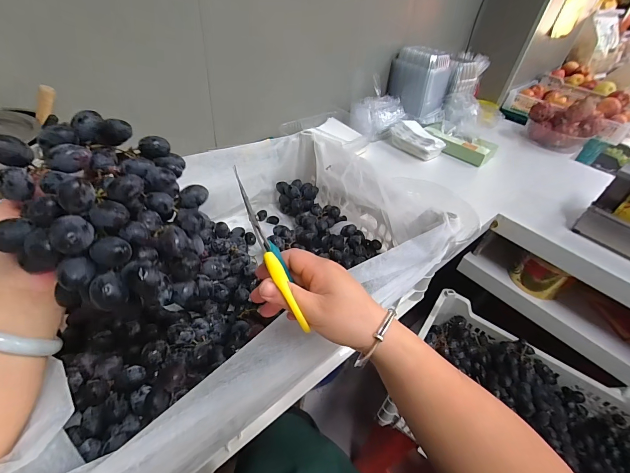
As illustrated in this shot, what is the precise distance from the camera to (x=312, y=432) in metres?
0.588

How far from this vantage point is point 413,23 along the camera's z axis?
3.737 ft

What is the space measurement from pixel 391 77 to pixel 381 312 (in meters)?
1.066

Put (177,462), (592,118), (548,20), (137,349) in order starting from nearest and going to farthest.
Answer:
1. (177,462)
2. (137,349)
3. (592,118)
4. (548,20)

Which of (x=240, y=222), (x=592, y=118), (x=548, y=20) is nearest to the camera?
(x=240, y=222)

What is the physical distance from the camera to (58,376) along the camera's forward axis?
0.271 m

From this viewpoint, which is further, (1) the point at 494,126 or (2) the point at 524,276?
(1) the point at 494,126

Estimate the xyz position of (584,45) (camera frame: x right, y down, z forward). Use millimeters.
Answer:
(1270, -901, 1437)

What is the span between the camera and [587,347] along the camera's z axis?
732 mm

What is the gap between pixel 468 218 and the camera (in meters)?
0.658

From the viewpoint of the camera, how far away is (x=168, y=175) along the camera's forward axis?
0.264m

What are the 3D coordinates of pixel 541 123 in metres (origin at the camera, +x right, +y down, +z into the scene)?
(0.796, -0.396, 1.073)

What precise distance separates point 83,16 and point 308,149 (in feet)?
1.444

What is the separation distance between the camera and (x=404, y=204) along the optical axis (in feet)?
2.456

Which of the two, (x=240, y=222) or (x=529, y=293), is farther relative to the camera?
(x=529, y=293)

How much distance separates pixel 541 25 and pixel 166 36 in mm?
1342

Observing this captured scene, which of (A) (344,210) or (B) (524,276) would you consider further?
(B) (524,276)

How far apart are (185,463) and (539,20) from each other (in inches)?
63.87

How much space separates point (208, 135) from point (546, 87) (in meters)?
1.387

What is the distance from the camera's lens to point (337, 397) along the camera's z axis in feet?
3.711

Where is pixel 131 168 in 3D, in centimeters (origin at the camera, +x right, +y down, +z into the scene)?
(-15.6, -5.8, 26.0)

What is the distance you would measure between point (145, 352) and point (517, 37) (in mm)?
1592

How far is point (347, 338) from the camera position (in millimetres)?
259
